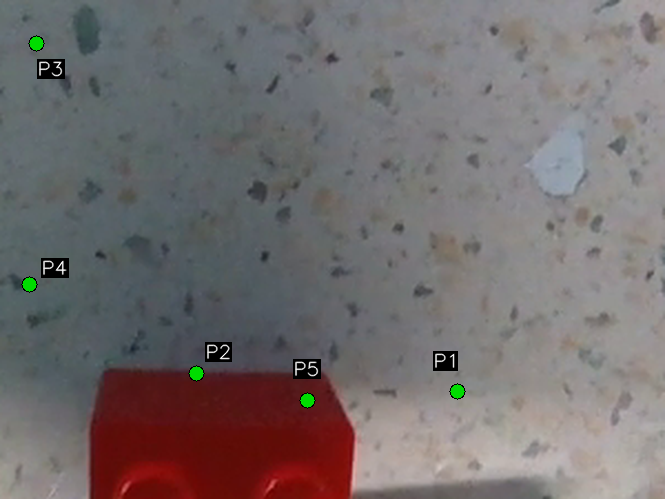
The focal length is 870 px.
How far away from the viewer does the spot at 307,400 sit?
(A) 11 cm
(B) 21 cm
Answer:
(A)
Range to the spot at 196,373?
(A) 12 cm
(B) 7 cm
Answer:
(A)
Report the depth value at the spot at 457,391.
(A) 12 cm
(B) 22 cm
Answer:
(A)
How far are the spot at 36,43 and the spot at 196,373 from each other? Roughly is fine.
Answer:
5 cm
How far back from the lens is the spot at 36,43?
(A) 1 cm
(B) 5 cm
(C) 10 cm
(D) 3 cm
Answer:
(C)
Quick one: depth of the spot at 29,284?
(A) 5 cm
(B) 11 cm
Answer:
(B)
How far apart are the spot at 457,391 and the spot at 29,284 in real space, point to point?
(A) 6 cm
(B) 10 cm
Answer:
(A)
